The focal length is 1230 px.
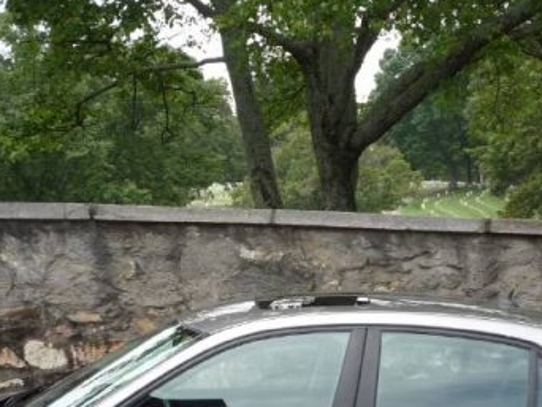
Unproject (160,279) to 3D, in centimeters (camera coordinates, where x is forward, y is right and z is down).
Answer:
(815, -73, 50)

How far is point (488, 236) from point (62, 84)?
12.2 m

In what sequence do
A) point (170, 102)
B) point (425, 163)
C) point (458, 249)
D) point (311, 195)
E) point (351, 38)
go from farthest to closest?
point (425, 163)
point (311, 195)
point (170, 102)
point (351, 38)
point (458, 249)

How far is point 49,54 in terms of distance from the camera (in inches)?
716

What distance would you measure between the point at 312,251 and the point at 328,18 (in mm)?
5758

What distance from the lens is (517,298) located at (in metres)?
8.14

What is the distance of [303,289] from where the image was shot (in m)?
8.16

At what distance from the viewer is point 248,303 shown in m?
5.19

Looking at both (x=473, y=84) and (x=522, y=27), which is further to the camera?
(x=473, y=84)

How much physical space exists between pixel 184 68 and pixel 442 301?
1445 centimetres

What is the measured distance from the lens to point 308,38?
16.5m

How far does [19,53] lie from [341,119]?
17.4 feet

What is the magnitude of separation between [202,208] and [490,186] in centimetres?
3617

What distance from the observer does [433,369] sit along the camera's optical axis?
4.45 meters

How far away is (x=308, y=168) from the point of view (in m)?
40.1

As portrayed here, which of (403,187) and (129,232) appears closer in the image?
(129,232)

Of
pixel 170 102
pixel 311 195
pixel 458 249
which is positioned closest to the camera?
pixel 458 249

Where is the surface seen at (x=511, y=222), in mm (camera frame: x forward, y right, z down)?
(7978, 1555, 124)

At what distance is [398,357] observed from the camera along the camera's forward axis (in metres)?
4.47

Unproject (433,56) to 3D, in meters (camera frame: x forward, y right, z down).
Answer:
(14.63, 1.91, -1.72)

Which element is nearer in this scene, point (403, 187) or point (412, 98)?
point (412, 98)

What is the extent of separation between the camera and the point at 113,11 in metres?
16.8

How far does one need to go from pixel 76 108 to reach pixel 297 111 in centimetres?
455
